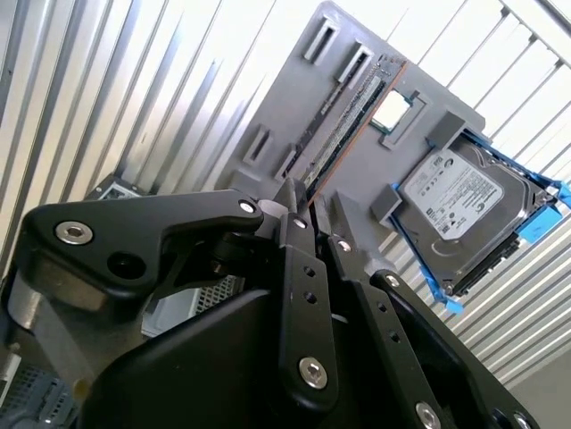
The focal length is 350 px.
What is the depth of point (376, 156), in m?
0.371
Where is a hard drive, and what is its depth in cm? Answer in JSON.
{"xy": [462, 210], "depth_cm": 29.0}
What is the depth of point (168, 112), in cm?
34.7
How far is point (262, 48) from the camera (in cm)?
32.1
